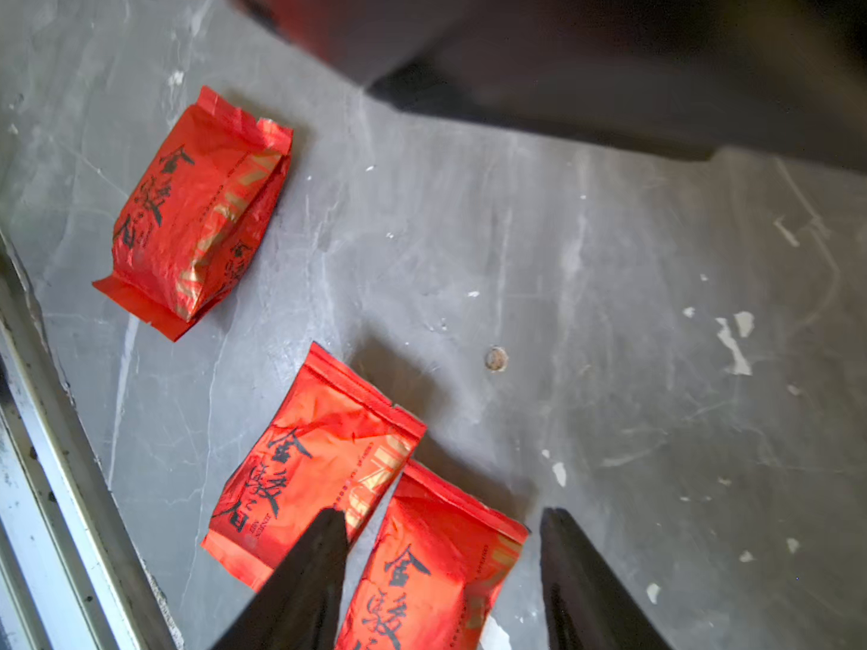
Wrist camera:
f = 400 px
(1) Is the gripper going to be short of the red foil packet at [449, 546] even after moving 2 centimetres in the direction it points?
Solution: Yes
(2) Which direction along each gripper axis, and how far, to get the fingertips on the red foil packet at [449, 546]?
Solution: Right: 0.5 centimetres, then down: 6.4 centimetres, then forward: 3.9 centimetres
